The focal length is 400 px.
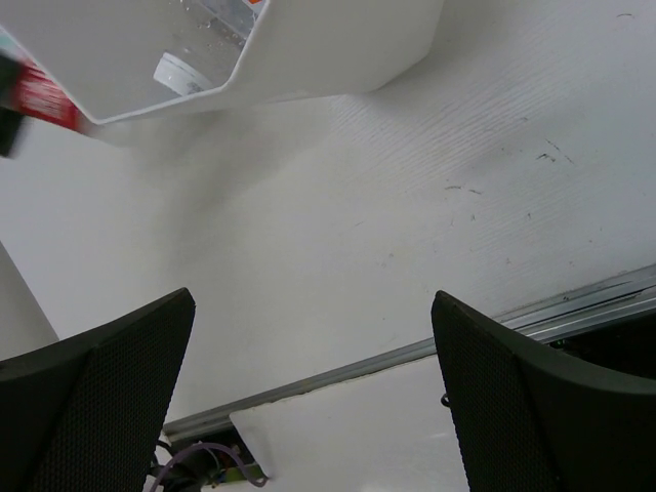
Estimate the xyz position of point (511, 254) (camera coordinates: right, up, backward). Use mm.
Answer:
(183, -3, -399)

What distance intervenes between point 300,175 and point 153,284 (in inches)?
13.64

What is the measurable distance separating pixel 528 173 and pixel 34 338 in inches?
38.45

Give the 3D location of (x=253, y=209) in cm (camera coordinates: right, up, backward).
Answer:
(-9.7, 5.5, -52.4)

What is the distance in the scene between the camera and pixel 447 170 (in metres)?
0.403

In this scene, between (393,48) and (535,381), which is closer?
(535,381)

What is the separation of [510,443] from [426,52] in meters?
0.371

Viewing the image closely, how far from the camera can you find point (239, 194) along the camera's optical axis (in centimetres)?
52.8

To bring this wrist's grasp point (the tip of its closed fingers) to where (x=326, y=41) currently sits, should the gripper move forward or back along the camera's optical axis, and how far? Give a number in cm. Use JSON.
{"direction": "forward", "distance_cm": 5.0}

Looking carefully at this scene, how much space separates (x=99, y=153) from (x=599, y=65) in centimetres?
65.4

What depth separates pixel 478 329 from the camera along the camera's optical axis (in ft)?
0.341

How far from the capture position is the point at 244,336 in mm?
601

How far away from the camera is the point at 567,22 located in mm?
326

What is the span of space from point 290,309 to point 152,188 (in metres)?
0.278

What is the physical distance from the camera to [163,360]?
124mm

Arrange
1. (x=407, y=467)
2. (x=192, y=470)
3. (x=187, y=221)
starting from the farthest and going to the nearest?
1. (x=192, y=470)
2. (x=187, y=221)
3. (x=407, y=467)

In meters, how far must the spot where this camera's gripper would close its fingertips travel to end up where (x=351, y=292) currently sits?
0.349

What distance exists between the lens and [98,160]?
631mm

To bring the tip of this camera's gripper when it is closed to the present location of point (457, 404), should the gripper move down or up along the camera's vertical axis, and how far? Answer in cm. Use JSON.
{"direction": "down", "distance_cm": 3.0}

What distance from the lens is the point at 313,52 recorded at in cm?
19.7

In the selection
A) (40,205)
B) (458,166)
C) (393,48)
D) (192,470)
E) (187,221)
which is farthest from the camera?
(40,205)

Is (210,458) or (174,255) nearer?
(174,255)

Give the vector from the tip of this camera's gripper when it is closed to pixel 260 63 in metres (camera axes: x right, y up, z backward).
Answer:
(-0.021, 0.093, -0.011)

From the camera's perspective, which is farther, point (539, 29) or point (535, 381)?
point (539, 29)

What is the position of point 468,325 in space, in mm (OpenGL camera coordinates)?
(39, -20, -110)

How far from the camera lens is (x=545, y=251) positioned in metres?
0.384

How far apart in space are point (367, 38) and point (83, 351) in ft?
0.755
